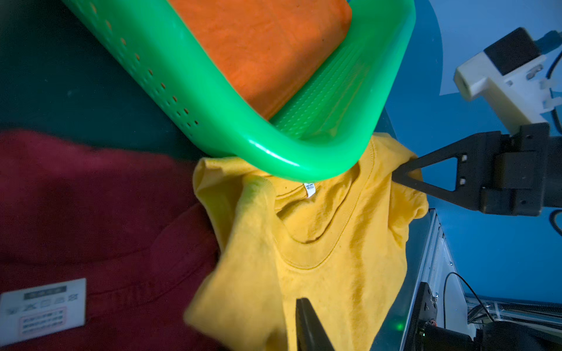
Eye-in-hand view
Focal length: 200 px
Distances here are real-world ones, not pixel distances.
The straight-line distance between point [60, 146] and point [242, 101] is 9.7 cm.
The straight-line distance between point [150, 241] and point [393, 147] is 25.1 cm.
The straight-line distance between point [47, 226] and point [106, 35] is 9.0 cm.
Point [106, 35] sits 9.5 cm from the camera.
